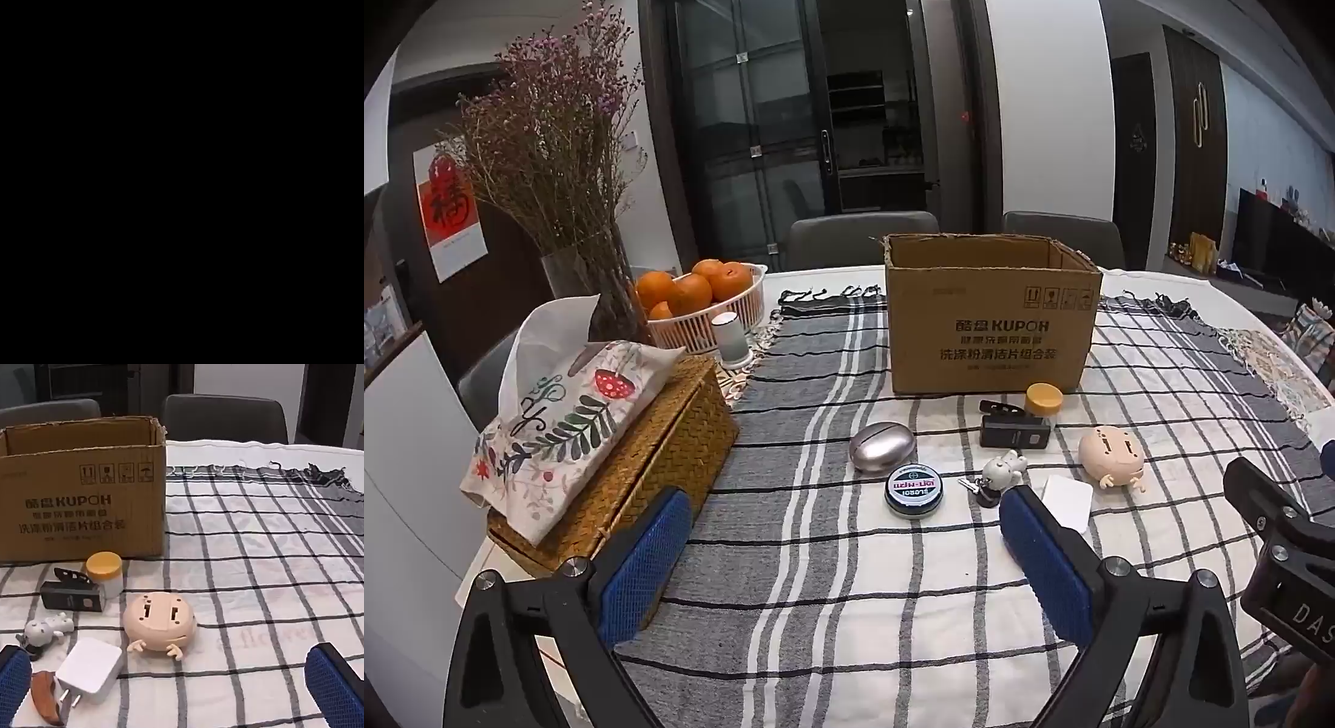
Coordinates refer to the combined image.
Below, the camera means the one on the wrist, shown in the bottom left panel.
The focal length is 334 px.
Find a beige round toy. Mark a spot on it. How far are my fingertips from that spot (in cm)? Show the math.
Where the fingertips would meet: at (169, 643), depth ~ 12.9 cm
Beige round toy: at (160, 620), depth ~ 30.0 cm
Ahead = object depth - fingertip depth = 30.0 - 12.9 = 17.1 cm
Right of the fingertips ~ -0.7 cm
Down from the fingertips ~ 2.6 cm
Distance = sqrt(ahead**2 + right**2 + down**2) = sqrt(17.1**2 + (-0.7)**2 + 2.6**2) = 17.3 cm
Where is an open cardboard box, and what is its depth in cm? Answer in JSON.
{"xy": [73, 498], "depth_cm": 36.2}
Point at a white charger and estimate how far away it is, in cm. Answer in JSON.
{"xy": [89, 671], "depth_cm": 26.7}
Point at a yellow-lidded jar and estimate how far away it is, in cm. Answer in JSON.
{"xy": [105, 572], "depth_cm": 34.8}
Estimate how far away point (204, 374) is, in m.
1.445
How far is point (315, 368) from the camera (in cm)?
308.7
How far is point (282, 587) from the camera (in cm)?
38.8
